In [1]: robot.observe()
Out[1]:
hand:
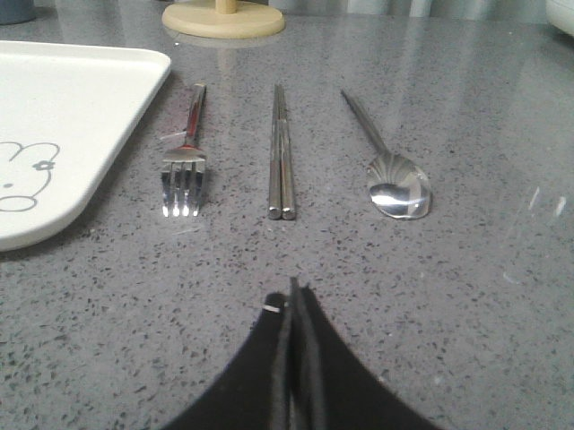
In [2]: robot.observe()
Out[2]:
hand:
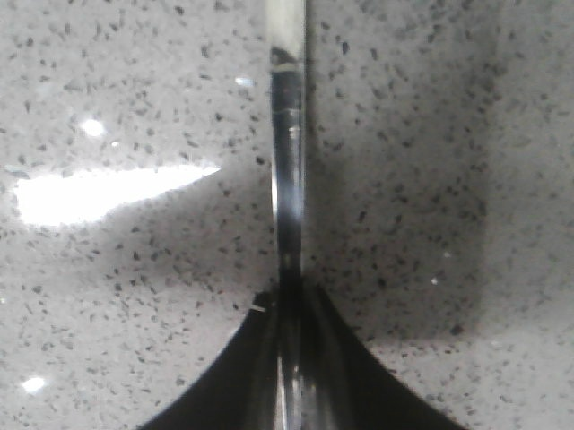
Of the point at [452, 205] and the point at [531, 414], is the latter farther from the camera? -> yes
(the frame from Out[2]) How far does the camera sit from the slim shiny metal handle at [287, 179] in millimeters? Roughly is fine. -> 112 mm
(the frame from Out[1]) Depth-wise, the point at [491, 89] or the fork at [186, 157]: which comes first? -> the fork at [186, 157]
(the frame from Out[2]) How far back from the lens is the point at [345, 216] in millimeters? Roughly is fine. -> 116 mm
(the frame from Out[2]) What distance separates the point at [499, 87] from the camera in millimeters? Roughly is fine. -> 106 mm
